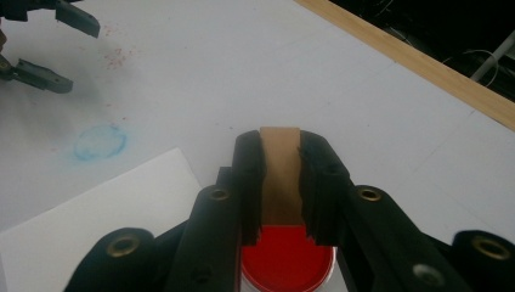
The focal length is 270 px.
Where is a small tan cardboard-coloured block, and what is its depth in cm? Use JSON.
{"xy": [279, 138], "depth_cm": 10.0}
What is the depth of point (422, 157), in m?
0.28
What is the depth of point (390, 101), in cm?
33.3
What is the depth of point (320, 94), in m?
0.33
